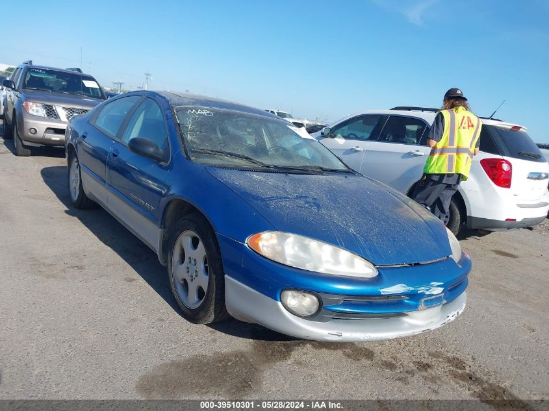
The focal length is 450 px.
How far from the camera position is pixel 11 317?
270 centimetres

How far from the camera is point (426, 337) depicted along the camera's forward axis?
3.08 meters

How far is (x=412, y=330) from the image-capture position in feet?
8.13

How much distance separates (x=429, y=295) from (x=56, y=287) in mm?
2495

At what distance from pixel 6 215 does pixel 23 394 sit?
3.07 meters

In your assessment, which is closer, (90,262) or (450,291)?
(450,291)

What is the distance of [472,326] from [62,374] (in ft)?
9.08

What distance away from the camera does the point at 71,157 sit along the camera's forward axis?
5.16 m

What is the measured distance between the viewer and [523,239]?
258 inches

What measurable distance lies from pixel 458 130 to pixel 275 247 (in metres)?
3.10

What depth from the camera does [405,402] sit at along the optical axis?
2326 millimetres

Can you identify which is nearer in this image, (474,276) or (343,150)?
(474,276)

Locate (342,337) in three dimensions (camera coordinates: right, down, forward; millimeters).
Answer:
(355, 696, 2350)

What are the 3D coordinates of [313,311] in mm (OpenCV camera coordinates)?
(204, 554, 2340)

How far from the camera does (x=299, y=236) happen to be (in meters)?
2.40

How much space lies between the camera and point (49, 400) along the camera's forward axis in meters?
2.05

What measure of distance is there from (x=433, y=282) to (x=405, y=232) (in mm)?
380

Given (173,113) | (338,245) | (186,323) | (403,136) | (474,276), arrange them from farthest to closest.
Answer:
(403,136)
(474,276)
(173,113)
(186,323)
(338,245)

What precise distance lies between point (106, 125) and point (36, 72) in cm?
544

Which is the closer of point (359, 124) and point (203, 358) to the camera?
point (203, 358)

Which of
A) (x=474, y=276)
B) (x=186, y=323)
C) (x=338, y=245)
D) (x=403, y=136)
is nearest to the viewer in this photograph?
(x=338, y=245)

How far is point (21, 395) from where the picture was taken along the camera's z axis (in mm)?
2061

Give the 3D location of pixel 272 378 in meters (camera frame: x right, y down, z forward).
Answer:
(-0.01, 0.93, 2.39)
